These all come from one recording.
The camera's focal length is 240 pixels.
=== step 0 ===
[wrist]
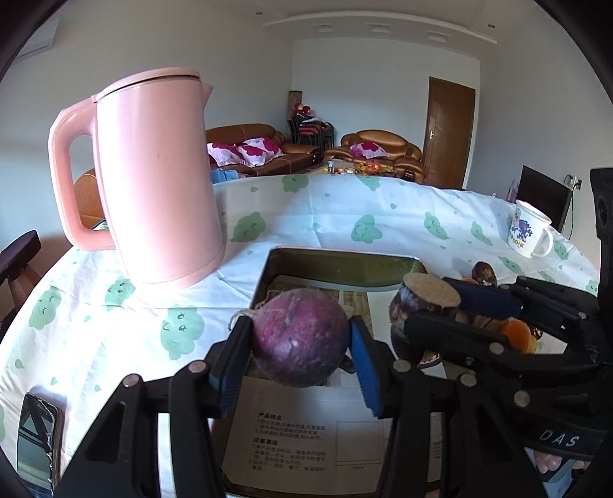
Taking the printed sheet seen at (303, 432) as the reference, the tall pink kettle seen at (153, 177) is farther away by 5.1 cm.
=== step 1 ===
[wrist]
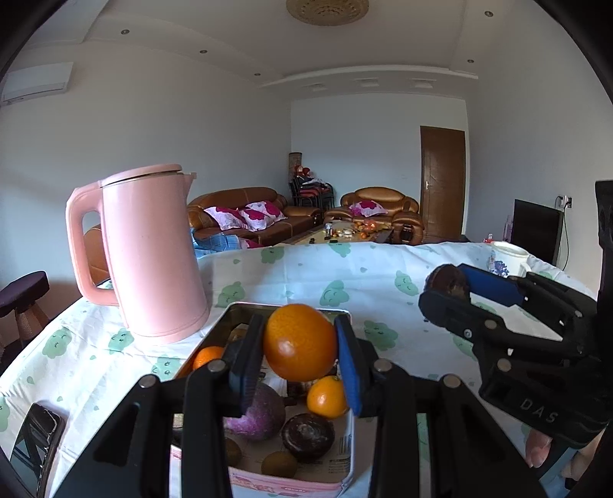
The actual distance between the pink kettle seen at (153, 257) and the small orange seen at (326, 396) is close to 24.0 cm.
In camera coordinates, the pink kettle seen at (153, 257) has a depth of 24.2 cm.
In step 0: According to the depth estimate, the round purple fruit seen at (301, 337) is 9.4 cm from the camera.
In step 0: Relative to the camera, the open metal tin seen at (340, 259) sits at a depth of 22.1 cm.
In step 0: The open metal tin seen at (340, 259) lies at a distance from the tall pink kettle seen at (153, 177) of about 19.4 cm.
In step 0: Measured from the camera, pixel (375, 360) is 8.0 cm away.
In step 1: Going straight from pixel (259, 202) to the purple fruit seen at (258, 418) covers 317.4 cm.
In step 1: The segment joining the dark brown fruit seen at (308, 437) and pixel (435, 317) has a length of 12.2 cm.
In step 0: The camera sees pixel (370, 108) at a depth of 337.2 cm.
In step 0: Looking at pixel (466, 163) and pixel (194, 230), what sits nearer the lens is pixel (194, 230).
